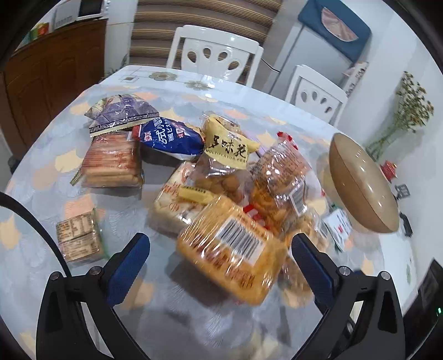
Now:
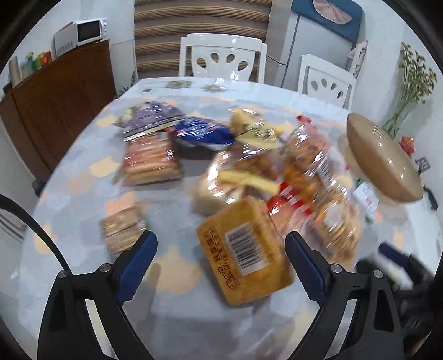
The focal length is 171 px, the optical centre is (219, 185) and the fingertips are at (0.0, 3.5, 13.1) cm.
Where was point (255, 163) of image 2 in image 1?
[220, 182]
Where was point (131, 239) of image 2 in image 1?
[85, 249]
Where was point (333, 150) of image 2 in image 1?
[311, 174]
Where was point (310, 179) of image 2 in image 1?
[281, 204]
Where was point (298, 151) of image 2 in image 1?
[272, 173]
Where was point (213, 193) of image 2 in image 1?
[169, 210]
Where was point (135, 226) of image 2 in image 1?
[90, 235]
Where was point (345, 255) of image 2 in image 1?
[304, 288]
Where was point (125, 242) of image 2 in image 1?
[78, 251]
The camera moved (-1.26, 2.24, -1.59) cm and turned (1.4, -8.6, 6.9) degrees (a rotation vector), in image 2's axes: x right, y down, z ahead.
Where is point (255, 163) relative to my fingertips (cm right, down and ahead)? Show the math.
In image 1: (220, 182)
Lens distortion: small
Without the rotation = (220, 182) rotated by (-1.4, 8.6, -6.9) degrees = (246, 185)
Disparity in y = 185 - 163 = 22 px
Pixels from centre = 185 - 185 = 0 px
Depth = (focal length * move down - pixels from centre * move ahead) / disparity = (171 * 2.24 - 0 * (-1.59)) / 22 = (383.04 - 0) / 22 = 383.04 / 22 = 17.4 cm
Right of the camera = (x - centre x) * depth / focal length = (255 - 219) * 17.4 / 171 = 3.7 cm
Down from the camera = (y - centre y) * depth / focal length = (163 - 185) * 17.4 / 171 = -2.2 cm
Offset = (right, down, depth) - fingertips = (3.7, -2.2, 17.4) - (0.0, 3.5, 13.1) = (3.7, -5.7, 4.3) cm
If I closed now, would that point be between the fingertips? no
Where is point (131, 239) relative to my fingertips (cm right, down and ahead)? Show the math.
In image 1: (85, 249)
Lens distortion: too large to triangulate
Depth ≈ 14.2 cm
Right of the camera ≈ -8.5 cm
Down from the camera ≈ 5.2 cm
Offset = (right, down, depth) - fingertips = (-8.5, 5.2, 14.2) - (0.0, 3.5, 13.1) = (-8.5, 1.7, 1.1) cm
If I closed now, would that point be between the fingertips? no
